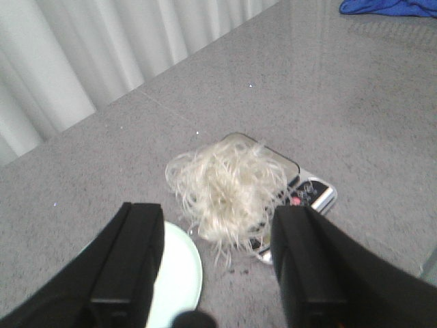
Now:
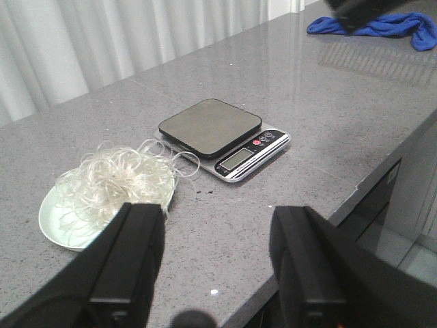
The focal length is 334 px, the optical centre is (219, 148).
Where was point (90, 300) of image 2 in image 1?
on the gripper
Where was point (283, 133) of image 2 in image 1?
[326, 186]
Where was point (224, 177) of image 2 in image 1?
[261, 257]
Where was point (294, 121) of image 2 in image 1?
[336, 158]
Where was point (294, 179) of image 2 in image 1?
hidden
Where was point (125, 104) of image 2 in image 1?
[138, 129]
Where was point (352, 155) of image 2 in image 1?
[413, 216]
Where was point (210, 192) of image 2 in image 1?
[246, 271]
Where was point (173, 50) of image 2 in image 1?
[185, 47]
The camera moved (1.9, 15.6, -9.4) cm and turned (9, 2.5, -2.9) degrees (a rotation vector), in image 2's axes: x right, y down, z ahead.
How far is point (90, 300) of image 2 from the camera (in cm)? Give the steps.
Same point in image 1: it moves with the camera, so can't triangulate
Depth ~ 7.3 cm
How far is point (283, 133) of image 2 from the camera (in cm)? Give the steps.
Same point in image 1: (326, 186)
Lens distortion: small
Corrected for the turn = (326, 186) rotated by (-9, -2.5, 2.9) degrees = (310, 245)
Shift in y = 245 - 133 = 112 px
Pixels from centre = 245 - 148 = 97 px
Depth = (focal length * move down - pixels from centre * move ahead) / shift = (334 * 15.6 - 97 * (-9.4)) / 112 = (5210.4 - (-911.8)) / 112 = 6122.2 / 112 = 54.7 cm
